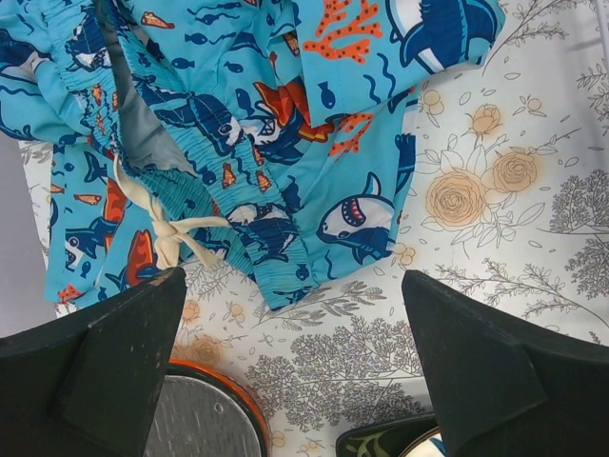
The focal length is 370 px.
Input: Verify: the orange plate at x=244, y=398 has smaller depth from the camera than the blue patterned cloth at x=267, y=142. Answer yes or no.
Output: no
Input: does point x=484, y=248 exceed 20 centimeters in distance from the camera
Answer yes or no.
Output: yes
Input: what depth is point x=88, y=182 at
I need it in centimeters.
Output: 33.1 centimeters
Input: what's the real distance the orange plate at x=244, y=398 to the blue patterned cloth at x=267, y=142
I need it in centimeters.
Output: 19.4 centimeters
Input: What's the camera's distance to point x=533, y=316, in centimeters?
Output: 25.5 centimeters
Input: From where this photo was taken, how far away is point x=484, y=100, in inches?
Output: 9.7 inches
